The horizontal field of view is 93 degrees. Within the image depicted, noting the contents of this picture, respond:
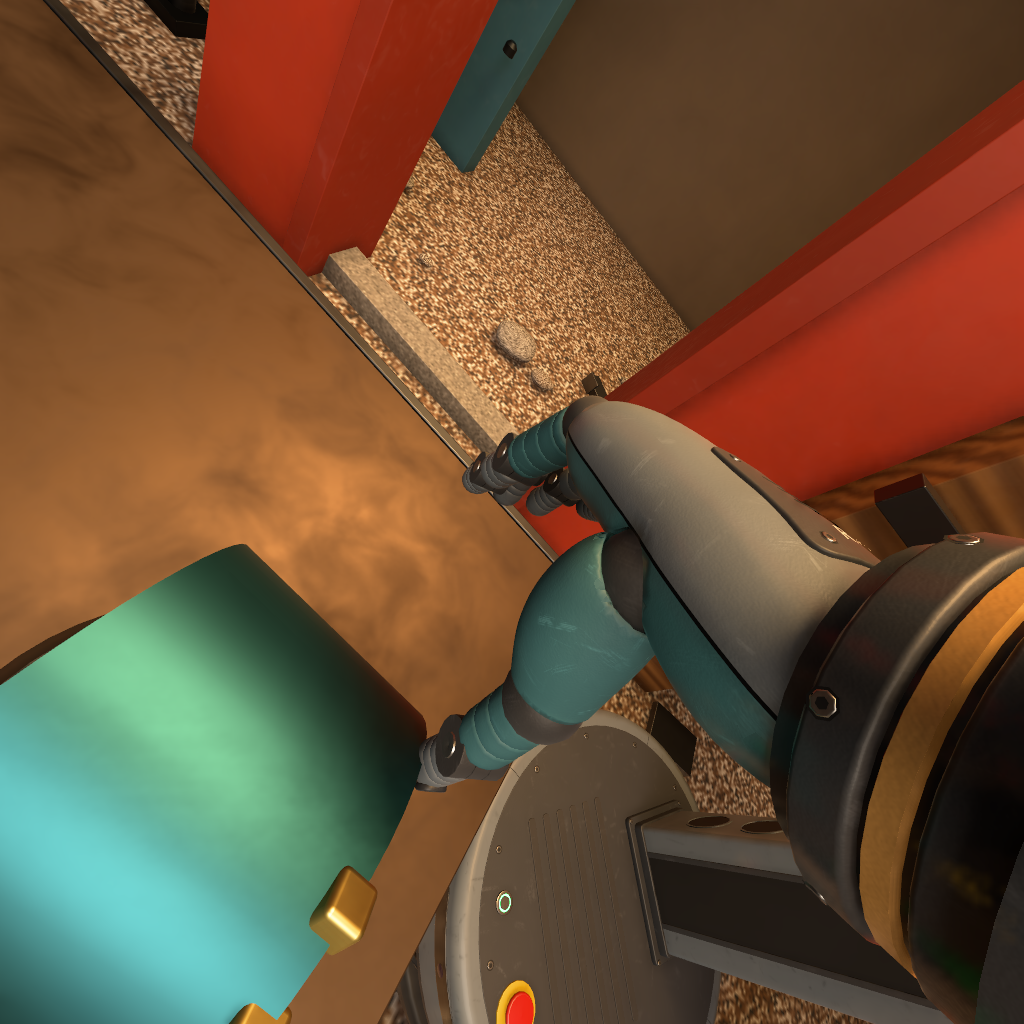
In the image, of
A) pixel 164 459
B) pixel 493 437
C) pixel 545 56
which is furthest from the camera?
pixel 545 56

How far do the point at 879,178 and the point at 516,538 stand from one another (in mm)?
1926

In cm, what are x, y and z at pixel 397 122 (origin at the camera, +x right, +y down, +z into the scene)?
(-18.4, -62.8, 78.5)

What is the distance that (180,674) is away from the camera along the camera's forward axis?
0.380 feet

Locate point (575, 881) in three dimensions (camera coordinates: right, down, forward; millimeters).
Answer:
(75, 439, 578)

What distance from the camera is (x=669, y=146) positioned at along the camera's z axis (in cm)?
175.1

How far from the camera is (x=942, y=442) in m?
0.618

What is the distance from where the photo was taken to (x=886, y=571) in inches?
2.66

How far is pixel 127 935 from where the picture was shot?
0.320 feet

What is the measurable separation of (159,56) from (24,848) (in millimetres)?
1427

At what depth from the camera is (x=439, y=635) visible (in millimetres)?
374

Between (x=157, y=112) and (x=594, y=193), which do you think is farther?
(x=594, y=193)

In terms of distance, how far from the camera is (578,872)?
0.585 meters

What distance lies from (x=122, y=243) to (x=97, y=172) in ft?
0.206

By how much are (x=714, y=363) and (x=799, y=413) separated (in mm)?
144

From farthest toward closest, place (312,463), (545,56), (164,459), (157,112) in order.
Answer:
(545,56) → (157,112) → (312,463) → (164,459)

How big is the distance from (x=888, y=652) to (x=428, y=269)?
51.99 inches

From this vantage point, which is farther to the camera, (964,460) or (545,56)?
(545,56)

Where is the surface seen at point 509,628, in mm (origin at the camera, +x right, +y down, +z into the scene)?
(-2, 99, 415)

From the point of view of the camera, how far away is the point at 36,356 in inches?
11.36

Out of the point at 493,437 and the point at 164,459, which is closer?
the point at 164,459

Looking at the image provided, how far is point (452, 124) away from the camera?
1398 millimetres

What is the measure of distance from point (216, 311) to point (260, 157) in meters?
0.715
